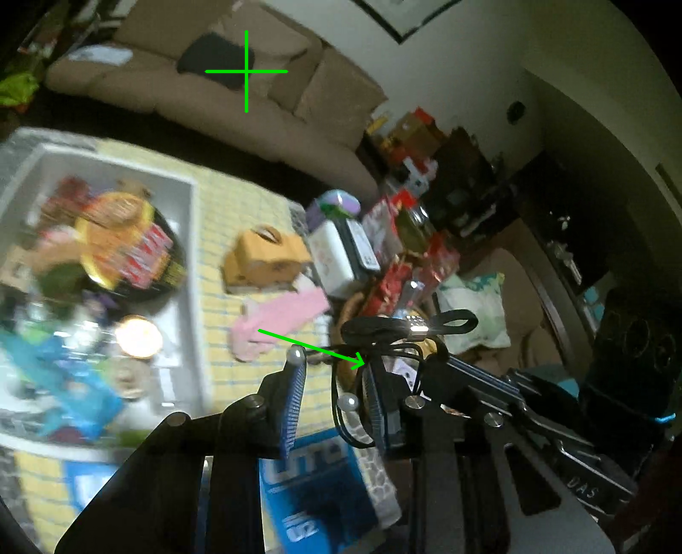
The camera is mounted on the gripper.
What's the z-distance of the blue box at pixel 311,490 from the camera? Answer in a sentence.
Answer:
Its depth is about 261 millimetres.
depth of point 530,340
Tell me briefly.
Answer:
Maybe 1275 millimetres.
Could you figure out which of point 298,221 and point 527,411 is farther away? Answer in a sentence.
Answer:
Point 298,221 sits farther back.
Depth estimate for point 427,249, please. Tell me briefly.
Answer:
629 millimetres or so.
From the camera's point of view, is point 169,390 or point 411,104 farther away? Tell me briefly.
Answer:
Probably point 411,104.
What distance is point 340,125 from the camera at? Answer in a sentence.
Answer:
It's 1456 millimetres away.
